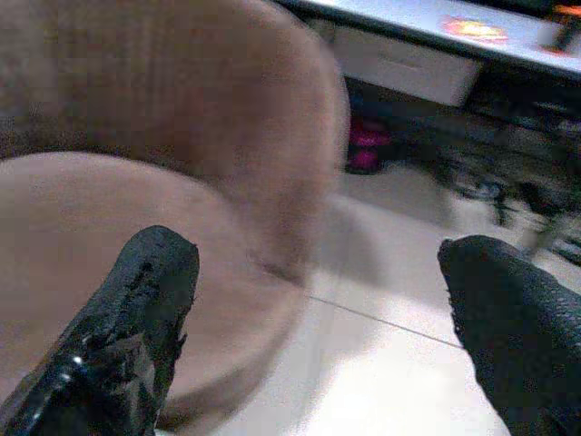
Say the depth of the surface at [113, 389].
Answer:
approximately 2.3 inches
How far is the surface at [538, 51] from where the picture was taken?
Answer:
approximately 30.2 inches
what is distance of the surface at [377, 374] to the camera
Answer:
approximately 35.7 inches
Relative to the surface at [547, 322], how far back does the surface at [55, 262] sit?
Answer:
approximately 18.3 inches
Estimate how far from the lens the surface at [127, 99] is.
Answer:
approximately 28.2 inches
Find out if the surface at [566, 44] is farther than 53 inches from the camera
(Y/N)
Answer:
N
